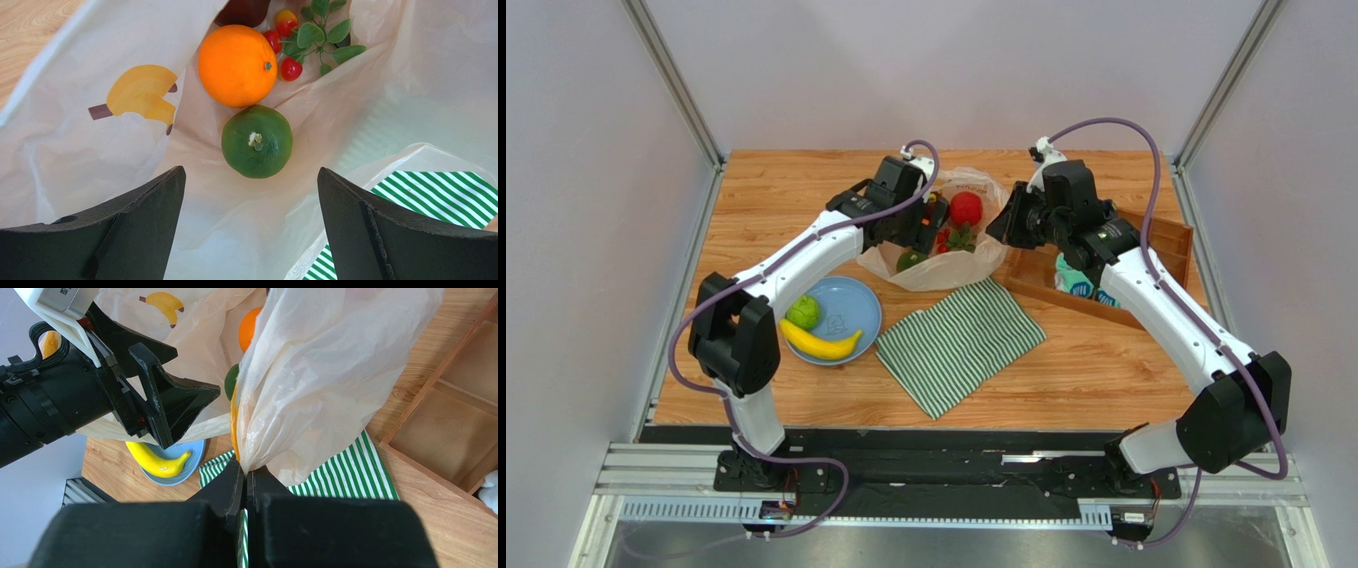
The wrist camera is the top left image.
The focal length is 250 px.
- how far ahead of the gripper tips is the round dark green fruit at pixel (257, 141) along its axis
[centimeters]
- 7.0 cm
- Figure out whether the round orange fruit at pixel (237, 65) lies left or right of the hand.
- left
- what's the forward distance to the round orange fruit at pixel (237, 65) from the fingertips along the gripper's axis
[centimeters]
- 10.7 cm
